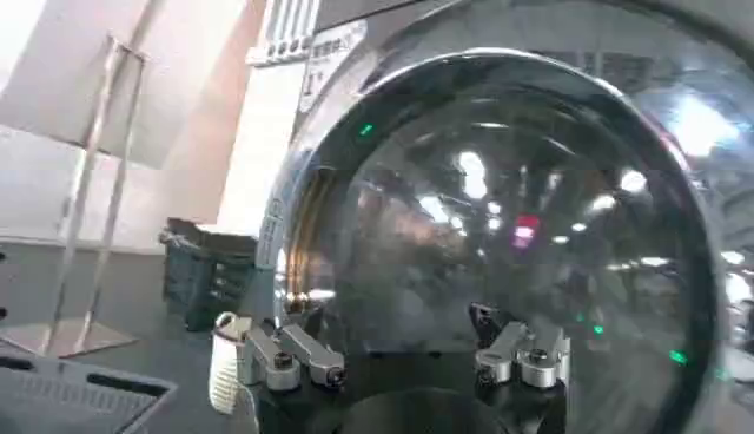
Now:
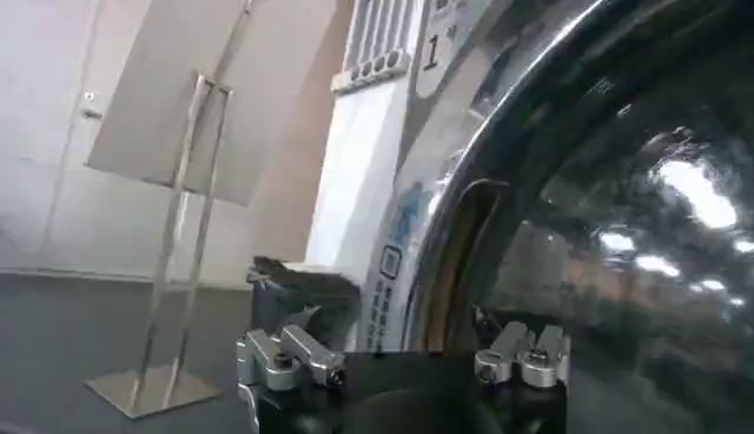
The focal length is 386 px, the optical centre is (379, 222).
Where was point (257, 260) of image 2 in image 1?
[171, 221]
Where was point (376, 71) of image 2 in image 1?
[290, 51]
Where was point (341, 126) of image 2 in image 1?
[257, 97]
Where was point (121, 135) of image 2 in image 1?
[31, 91]
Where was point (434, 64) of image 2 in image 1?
[309, 92]
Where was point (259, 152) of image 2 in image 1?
[175, 118]
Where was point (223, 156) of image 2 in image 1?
[138, 119]
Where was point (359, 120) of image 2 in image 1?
[275, 94]
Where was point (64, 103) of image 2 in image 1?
out of view
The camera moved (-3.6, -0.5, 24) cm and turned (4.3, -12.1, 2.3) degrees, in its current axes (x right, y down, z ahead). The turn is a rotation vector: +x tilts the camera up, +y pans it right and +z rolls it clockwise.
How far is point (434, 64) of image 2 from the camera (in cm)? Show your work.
Match in image 1: (309, 92)
Lens distortion: small
Without the rotation = (309, 92) rotated by (-4.3, 12.1, -2.3) degrees = (388, 127)
Disparity in y = 127 - 64 = 63 px
Pixels from centre = 127 - 222 = -95 px
Depth = (focal length * move down - pixels from centre * move ahead) / disparity = (386 * (-0.5) - (-95) * 24) / 63 = (-193 - (-2280)) / 63 = 2087 / 63 = 33.1 cm
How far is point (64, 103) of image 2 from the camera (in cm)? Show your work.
Match in image 1: out of view, so can't triangulate
Depth ≈ 267.0 cm
